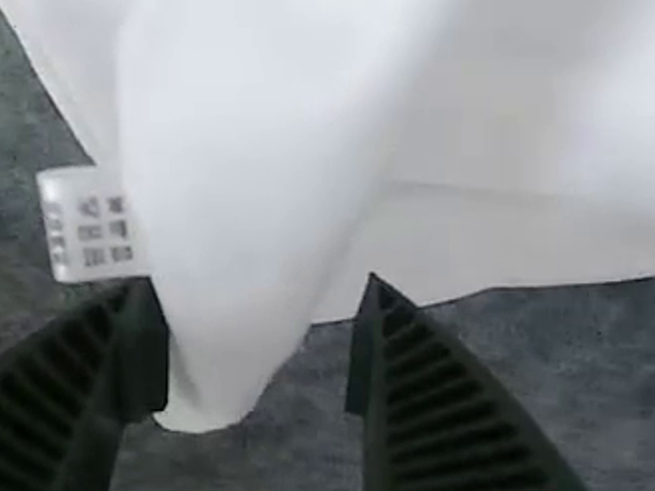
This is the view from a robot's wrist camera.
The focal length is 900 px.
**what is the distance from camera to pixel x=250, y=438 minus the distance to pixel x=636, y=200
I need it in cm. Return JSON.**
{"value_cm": 4.3}

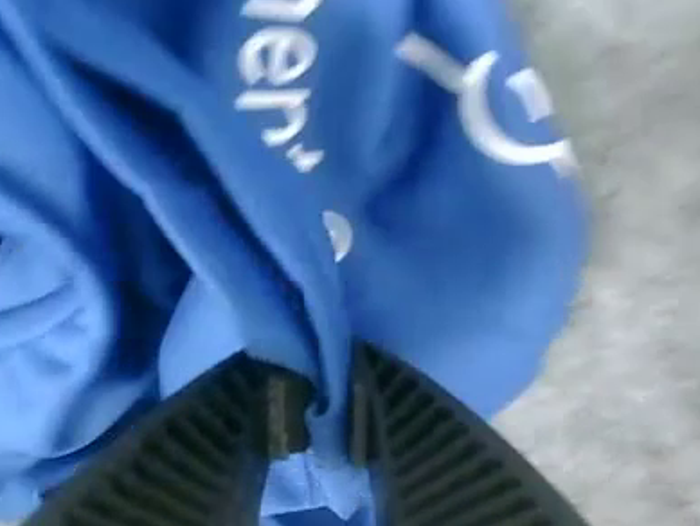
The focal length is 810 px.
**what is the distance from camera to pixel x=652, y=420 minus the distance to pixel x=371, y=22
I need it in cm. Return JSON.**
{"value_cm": 4.6}

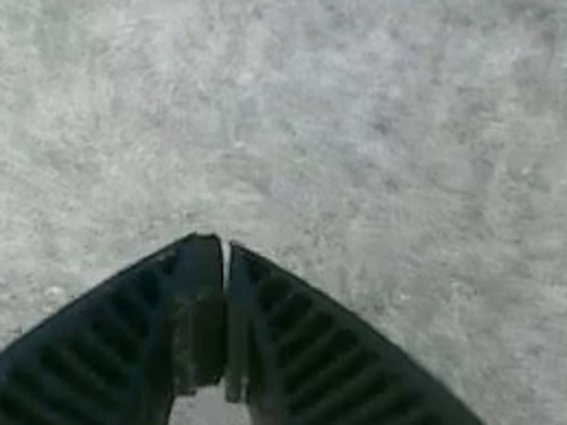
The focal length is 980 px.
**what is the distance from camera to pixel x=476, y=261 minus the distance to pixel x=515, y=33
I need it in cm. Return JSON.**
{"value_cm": 3.2}

